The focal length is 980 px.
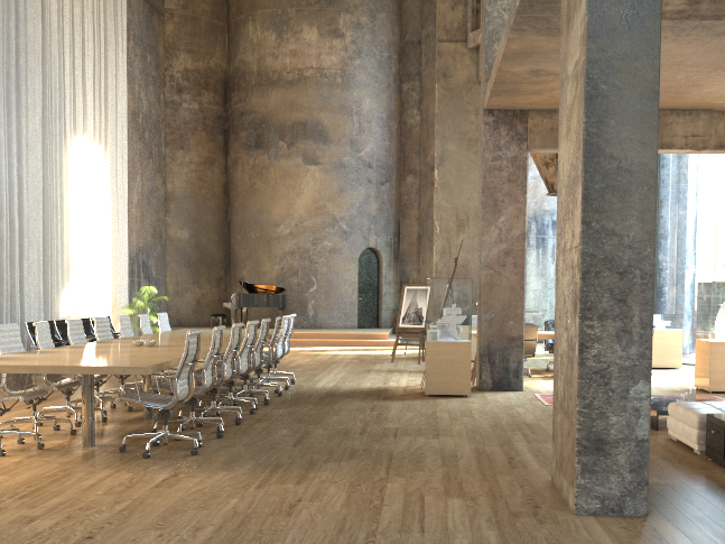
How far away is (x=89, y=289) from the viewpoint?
20.8m

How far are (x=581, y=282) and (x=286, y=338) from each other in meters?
8.77

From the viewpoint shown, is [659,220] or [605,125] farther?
[659,220]

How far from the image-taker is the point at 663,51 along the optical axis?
10.3 metres

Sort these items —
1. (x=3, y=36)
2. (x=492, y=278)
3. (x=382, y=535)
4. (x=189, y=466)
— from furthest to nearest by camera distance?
(x=3, y=36)
(x=492, y=278)
(x=189, y=466)
(x=382, y=535)

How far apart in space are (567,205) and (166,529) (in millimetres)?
3249

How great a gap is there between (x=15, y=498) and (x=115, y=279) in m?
16.8

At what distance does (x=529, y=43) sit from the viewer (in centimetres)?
1005

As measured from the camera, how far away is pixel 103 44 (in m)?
22.1

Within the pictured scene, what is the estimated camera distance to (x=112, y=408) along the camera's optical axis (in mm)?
11207

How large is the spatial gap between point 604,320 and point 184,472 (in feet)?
10.9

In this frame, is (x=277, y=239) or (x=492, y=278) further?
(x=277, y=239)

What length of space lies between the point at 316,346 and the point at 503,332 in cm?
1160

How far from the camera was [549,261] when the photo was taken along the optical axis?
88.7 ft

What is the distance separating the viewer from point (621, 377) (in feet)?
19.2

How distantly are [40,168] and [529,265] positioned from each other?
13.5 m

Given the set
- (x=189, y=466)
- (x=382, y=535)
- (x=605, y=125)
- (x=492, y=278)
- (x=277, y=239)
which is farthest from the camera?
(x=277, y=239)

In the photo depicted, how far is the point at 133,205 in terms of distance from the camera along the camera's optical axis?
2479cm

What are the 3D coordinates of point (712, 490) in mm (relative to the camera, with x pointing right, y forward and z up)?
(2416, 6612, -1506)

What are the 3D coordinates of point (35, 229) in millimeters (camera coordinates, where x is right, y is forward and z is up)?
(-5873, 18104, 740)

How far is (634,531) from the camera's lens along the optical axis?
545 centimetres

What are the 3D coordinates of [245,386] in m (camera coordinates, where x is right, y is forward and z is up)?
(-1.40, 11.83, -1.38)

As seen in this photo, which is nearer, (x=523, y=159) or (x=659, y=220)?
(x=523, y=159)
